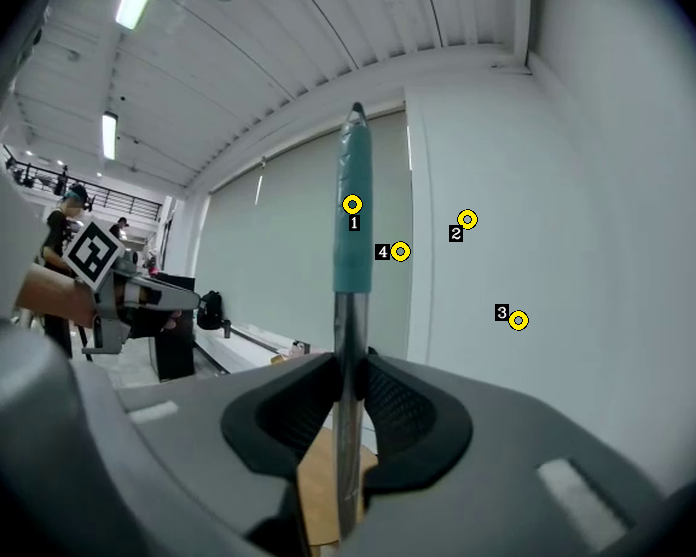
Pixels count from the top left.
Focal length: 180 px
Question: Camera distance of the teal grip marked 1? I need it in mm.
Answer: 90 mm.

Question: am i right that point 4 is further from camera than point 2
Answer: Yes.

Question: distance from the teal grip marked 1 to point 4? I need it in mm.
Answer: 1063 mm.

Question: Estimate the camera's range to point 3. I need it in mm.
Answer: 594 mm.

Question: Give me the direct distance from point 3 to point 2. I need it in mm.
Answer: 508 mm.

